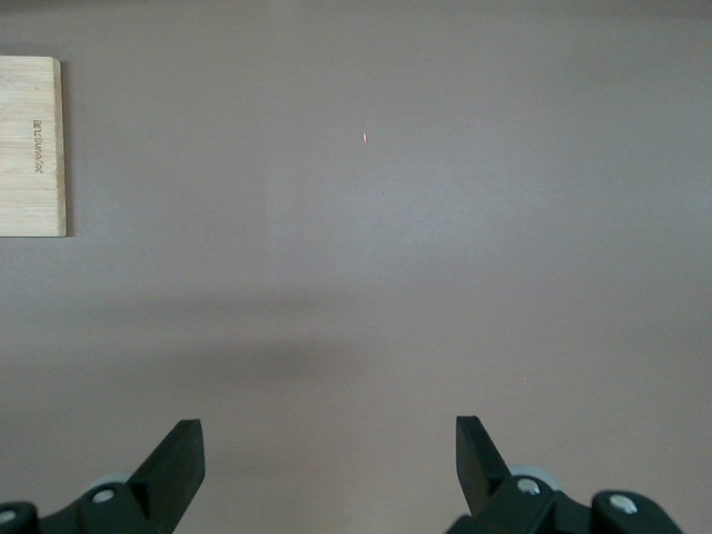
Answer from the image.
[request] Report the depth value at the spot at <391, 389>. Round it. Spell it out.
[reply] Sixty-two centimetres.
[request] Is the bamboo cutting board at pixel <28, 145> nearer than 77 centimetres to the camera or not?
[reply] Yes.
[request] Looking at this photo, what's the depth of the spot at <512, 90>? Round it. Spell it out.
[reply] Sixty centimetres.
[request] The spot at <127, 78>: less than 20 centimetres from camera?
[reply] No.
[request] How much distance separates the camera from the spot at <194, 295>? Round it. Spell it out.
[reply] Sixty-one centimetres.
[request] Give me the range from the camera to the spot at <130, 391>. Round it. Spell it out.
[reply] Sixty-one centimetres.
